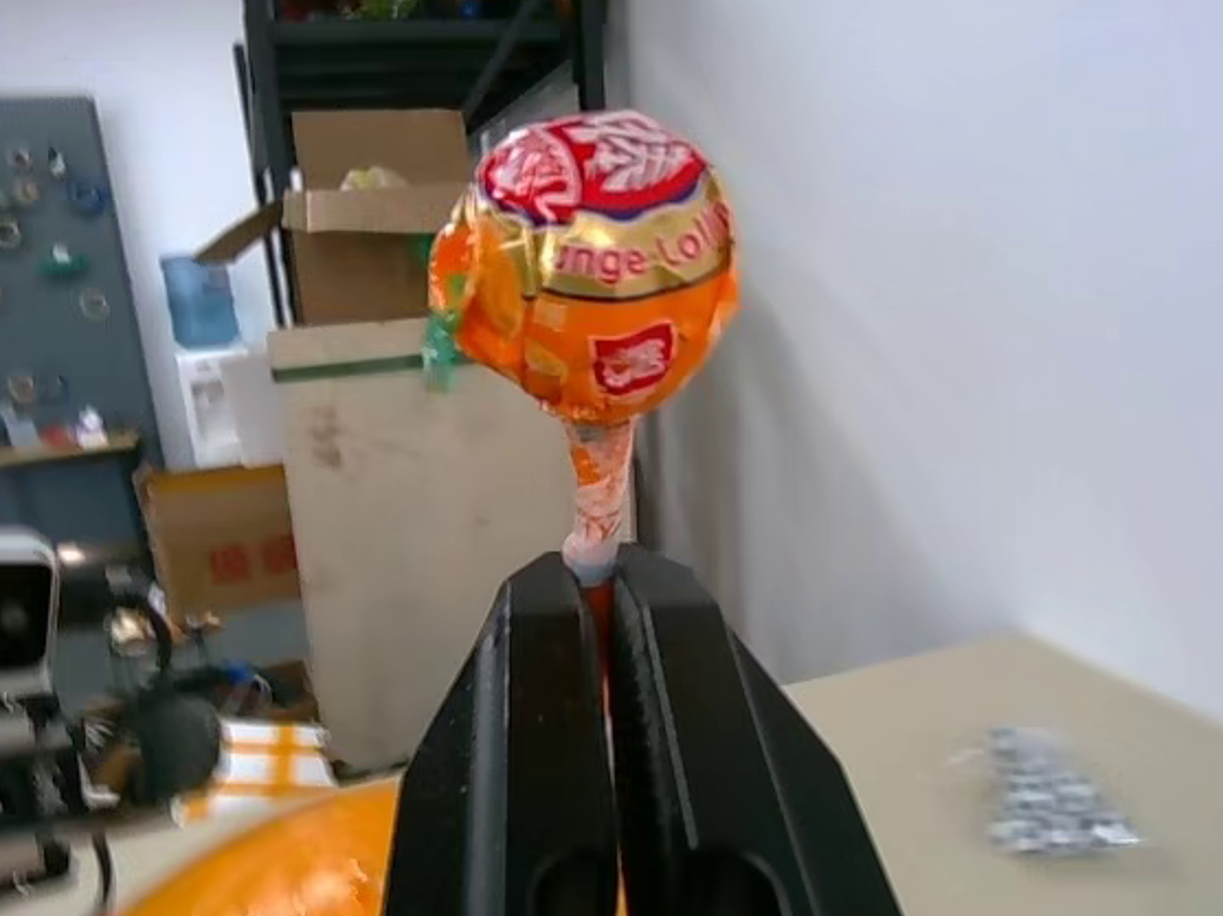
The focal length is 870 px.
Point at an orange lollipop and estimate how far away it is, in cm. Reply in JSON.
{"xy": [589, 258], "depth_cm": 8.3}
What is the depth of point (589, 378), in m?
0.086
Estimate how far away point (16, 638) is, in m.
0.272
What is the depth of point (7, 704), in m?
0.272
